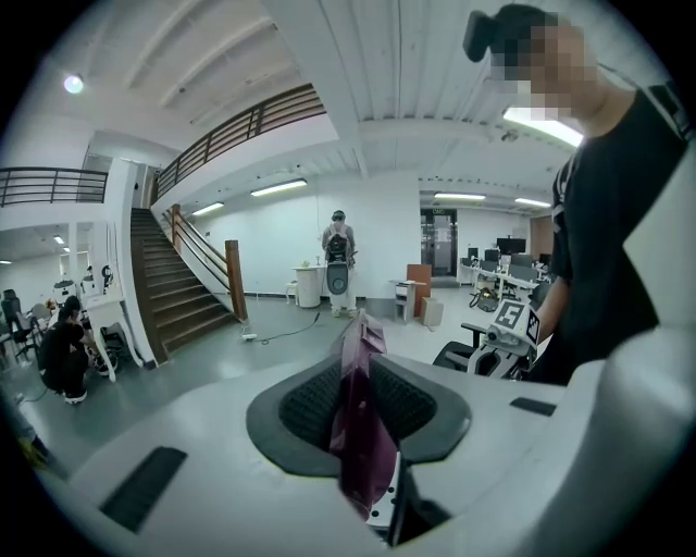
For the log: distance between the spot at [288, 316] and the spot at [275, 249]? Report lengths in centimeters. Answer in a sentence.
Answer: Taking depth into account, the spot at [288, 316] and the spot at [275, 249] are 160 centimeters apart.
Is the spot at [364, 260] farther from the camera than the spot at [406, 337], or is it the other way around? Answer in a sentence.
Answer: Checking the spot at [364, 260] against the spot at [406, 337], the farther from the camera turns out to be the spot at [364, 260].
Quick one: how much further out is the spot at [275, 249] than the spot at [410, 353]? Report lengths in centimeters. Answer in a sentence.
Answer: The spot at [275, 249] is more remote from the camera than the spot at [410, 353] by 150 centimeters.
